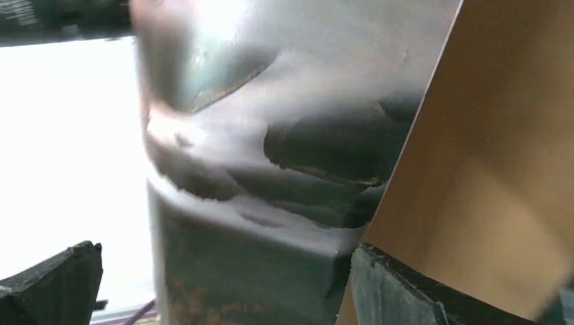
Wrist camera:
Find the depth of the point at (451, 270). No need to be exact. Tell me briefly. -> Somewhere near 21 cm.
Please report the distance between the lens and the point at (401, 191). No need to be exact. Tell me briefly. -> Looks like 24 cm.
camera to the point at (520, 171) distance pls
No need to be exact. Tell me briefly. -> I'd estimate 17 cm.
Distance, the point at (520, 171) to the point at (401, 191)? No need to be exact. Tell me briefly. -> I get 8 cm.
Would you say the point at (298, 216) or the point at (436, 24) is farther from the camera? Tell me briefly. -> Farther: the point at (298, 216)
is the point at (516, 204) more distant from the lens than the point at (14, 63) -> No
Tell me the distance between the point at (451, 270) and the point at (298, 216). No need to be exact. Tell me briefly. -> Roughly 11 cm.
